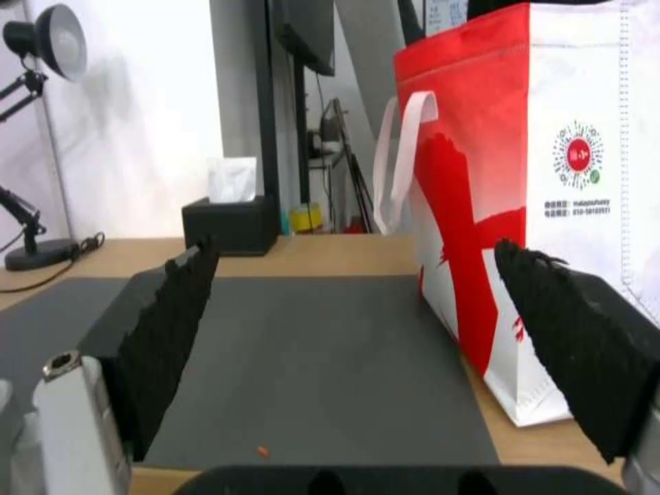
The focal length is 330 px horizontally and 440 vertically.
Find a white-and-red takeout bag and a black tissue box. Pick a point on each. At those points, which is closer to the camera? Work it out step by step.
White-and-red takeout bag: pixel (530, 102), depth ≈ 28.8 cm
Black tissue box: pixel (244, 229), depth ≈ 77.8 cm
Compare the depths: 28.8 < 77.8
Closer to the camera: white-and-red takeout bag
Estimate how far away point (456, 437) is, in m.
0.32
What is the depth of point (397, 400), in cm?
36.3
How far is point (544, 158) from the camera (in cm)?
29.2
